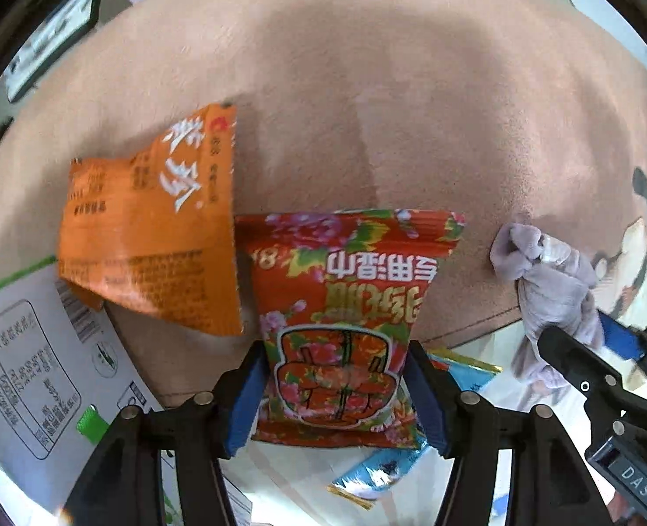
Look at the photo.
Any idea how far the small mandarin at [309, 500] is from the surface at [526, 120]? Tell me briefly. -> I can't answer that: there isn't a small mandarin in the photo.
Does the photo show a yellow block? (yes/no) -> no
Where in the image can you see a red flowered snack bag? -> [345, 308]
